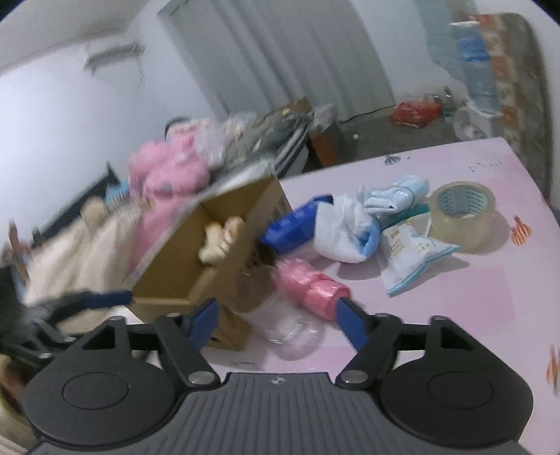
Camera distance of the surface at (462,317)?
0.224 metres.
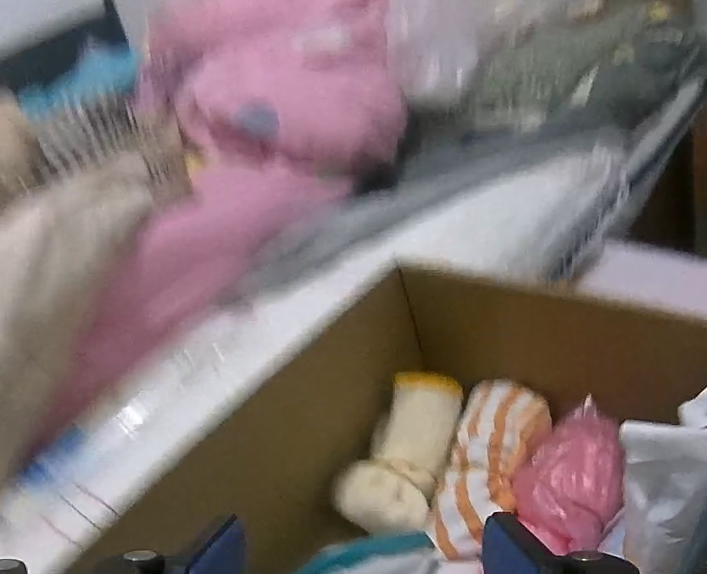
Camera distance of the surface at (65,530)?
0.297 metres.
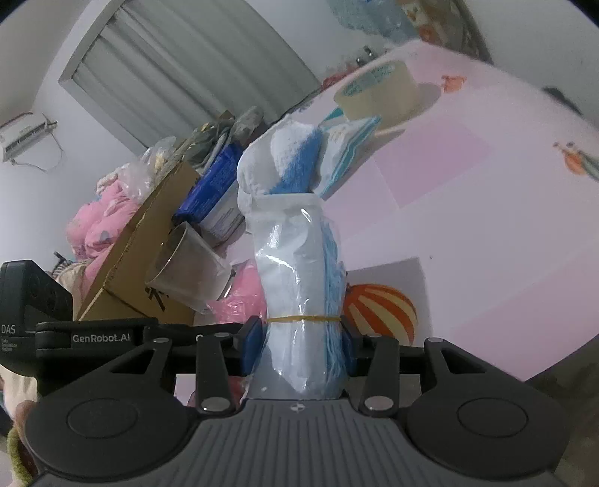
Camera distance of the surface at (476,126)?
0.187 metres.
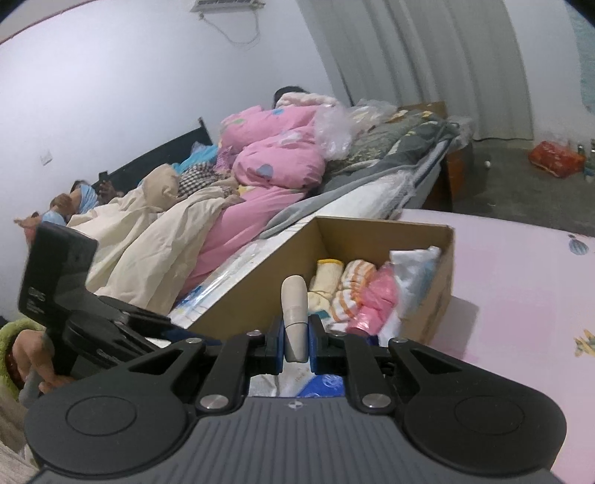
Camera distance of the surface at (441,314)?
0.297 metres.
